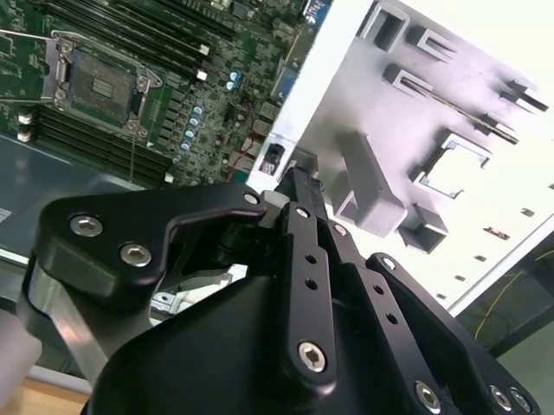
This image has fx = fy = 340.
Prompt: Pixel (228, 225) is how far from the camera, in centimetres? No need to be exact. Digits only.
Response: 10

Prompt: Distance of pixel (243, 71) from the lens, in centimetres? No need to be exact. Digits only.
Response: 32

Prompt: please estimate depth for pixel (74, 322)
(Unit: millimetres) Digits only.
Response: 66

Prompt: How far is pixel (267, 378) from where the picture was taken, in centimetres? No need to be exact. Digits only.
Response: 6

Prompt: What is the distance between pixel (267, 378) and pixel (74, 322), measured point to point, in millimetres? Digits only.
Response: 39

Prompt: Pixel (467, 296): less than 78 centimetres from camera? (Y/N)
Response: Y

